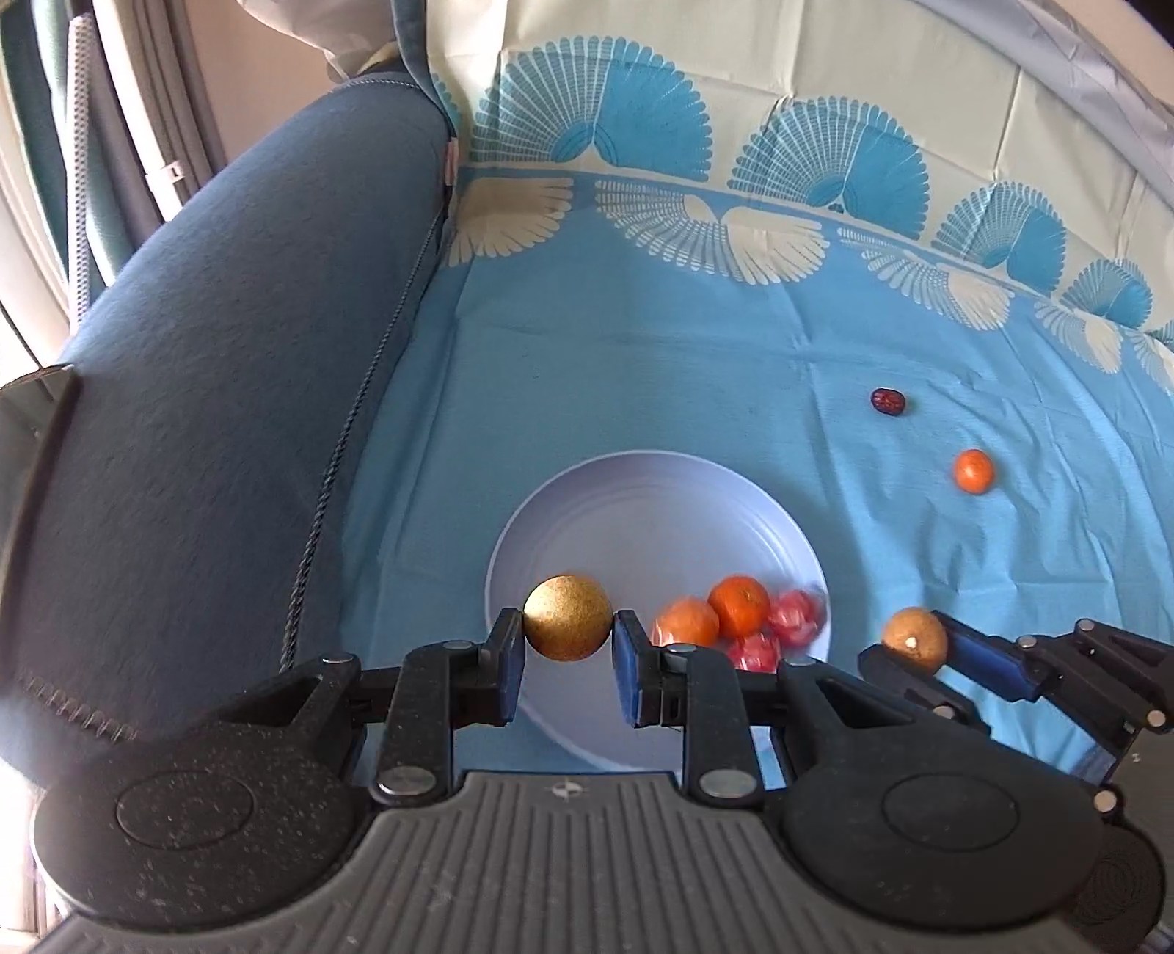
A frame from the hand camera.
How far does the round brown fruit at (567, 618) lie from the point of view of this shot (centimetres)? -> That's 13.6 cm.
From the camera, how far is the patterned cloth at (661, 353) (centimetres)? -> 42.8 cm, roughly.
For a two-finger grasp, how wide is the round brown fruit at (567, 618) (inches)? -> About 0.9 in, judging by the image.
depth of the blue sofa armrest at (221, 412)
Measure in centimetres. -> 21.6 cm from the camera.
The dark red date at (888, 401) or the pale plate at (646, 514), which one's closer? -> The pale plate is the nearer one.
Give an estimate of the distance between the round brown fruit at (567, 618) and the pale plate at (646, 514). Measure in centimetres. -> Around 20.4 cm.
